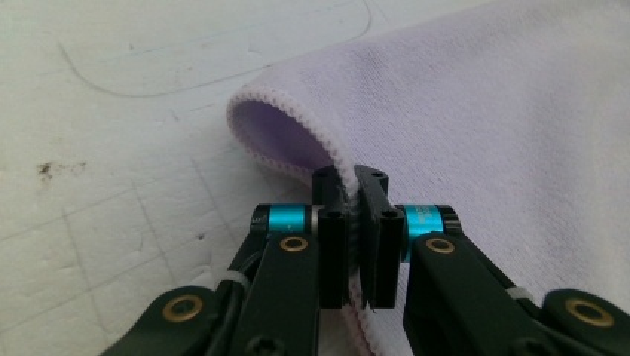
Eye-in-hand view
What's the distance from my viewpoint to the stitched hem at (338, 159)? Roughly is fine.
9 cm

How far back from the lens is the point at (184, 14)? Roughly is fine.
14 cm

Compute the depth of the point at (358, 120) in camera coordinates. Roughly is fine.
12 cm

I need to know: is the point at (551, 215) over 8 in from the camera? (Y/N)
N

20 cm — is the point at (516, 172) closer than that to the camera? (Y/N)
Y

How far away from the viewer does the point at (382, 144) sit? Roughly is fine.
12 cm

